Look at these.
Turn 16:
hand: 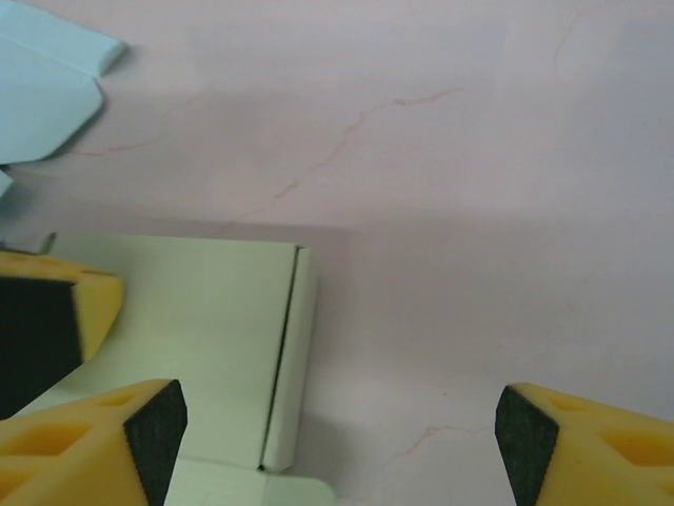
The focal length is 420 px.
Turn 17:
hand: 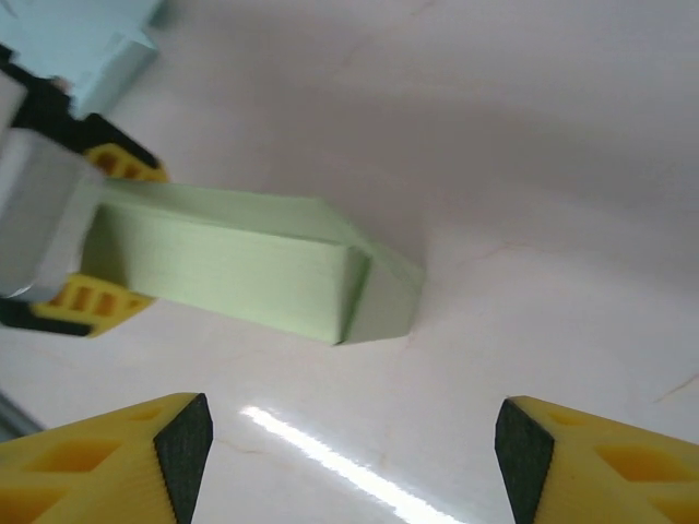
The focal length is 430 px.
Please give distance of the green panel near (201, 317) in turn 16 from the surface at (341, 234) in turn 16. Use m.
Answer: 0.097 m.
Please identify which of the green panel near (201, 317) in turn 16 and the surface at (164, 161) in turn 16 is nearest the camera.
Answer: The green panel near (201, 317) in turn 16.
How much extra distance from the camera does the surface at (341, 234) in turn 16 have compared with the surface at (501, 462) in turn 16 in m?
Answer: 0.058 m.
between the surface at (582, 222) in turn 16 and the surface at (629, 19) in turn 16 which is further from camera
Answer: The surface at (629, 19) in turn 16.
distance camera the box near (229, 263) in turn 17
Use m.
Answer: 0.167 m.
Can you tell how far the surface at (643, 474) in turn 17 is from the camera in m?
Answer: 0.069 m.
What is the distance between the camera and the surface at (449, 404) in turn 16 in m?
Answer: 0.207 m.
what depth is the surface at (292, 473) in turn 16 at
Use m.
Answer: 0.202 m.
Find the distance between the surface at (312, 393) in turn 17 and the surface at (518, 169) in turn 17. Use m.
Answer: 0.181 m.
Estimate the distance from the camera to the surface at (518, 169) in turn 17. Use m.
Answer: 0.241 m.
